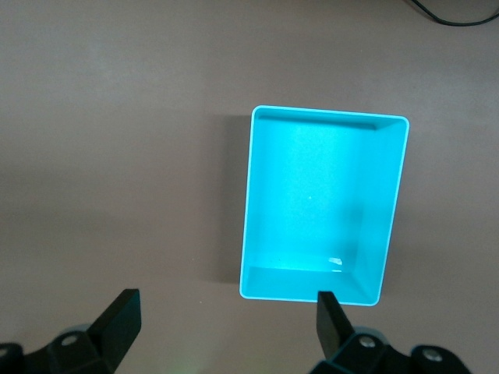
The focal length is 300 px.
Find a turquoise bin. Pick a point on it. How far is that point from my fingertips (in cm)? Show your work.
Where the fingertips would meet: at (231, 298), depth ≈ 16.4 cm
Turquoise bin: at (324, 167), depth ≈ 57.1 cm
Forward = object depth - fingertip depth = 57.1 - 16.4 = 40.7 cm
Right of the fingertips ≈ 15.0 cm
Down from the fingertips ≈ -9.8 cm
Straight-line distance = √(forward² + right² + down²) = √(40.7² + 15.0² + (-9.8)²) = 44.5 cm
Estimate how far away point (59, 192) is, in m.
0.581
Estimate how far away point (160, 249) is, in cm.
60.4
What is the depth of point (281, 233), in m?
0.597
